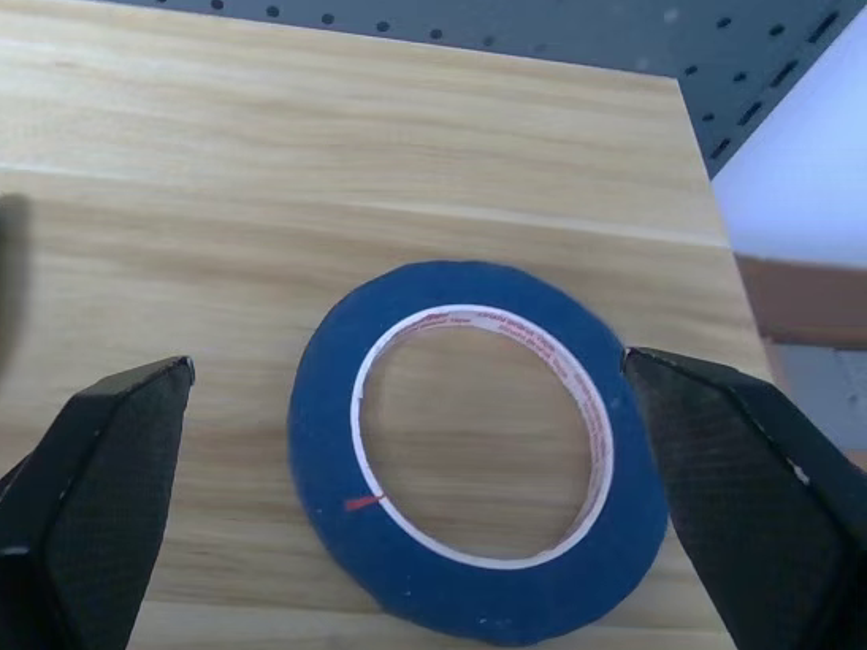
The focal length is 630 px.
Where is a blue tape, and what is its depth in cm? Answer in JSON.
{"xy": [512, 603], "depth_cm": 14.6}
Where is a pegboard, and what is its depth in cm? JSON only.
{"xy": [725, 16], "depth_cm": 28.7}
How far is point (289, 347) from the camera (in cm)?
18.3
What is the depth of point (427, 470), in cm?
16.8
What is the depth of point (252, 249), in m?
0.200
